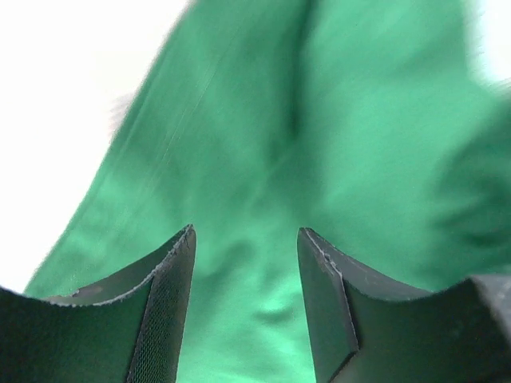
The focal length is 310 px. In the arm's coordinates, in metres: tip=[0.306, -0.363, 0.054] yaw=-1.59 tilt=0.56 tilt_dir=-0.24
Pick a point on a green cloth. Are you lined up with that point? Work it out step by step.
Green cloth: at (284, 148)
Spot straight below the gripper: (242, 209)
Error right in the picture: about 0.023 m
Error up in the picture: about 0.034 m
Picture right, in the arm's axes = (cos(yaw), sin(yaw)) = (cos(-1.59), sin(-1.59)) = (-0.019, -1.000)
Picture up, in the arm's axes = (-sin(yaw), cos(yaw)) = (1.000, -0.019)
Move = error right * picture right + error up * picture up = 0.023 * (-0.019, -1.000) + 0.034 * (1.000, -0.019) = (0.034, -0.024) m
Target = tip + move = (0.306, -0.363) + (0.034, -0.024) = (0.340, -0.387) m
Length of the move = sqrt(0.034^2 + (-0.024)^2) = 0.042 m
Lined up (within 0.02 m)? 0.042 >= 0.02, so no
